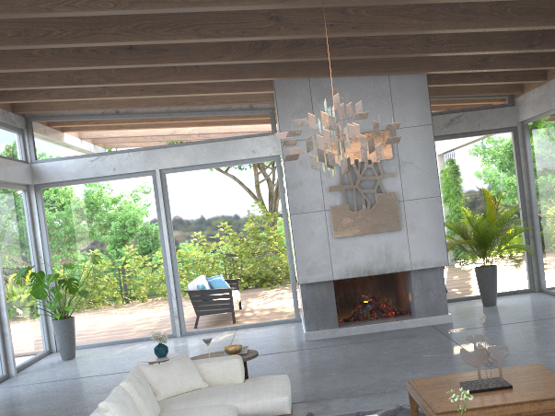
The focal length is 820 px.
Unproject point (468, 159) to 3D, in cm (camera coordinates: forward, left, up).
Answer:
(1307, -308, 77)

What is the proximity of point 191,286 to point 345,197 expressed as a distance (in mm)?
3451

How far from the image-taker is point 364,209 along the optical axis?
10884 millimetres

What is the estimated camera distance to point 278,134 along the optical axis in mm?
5420

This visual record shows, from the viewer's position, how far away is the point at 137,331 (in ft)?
42.9

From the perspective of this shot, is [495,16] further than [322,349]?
No

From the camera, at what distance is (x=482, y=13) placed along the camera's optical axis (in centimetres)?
798

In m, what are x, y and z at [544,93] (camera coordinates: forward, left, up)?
(11.63, -3.81, 1.63)

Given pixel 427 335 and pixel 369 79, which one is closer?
pixel 427 335

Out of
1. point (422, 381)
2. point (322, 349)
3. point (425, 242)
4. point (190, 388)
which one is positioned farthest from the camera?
point (425, 242)

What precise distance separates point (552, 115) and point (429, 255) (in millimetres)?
2774

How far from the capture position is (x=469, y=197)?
13067 mm

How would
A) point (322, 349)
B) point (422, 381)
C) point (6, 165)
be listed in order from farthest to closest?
point (6, 165) → point (322, 349) → point (422, 381)

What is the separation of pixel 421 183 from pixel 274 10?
3858mm

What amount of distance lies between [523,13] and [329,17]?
1.89 metres

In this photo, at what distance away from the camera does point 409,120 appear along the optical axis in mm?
10930

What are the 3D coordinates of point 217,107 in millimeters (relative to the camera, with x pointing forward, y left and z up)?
(13111, 947, 1596)

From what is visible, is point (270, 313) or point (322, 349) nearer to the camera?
point (322, 349)

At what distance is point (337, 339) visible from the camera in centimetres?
1073

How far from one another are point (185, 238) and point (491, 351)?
807cm

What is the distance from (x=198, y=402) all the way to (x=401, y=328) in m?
4.98

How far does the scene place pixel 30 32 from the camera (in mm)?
8001

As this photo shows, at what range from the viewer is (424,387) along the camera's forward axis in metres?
5.78
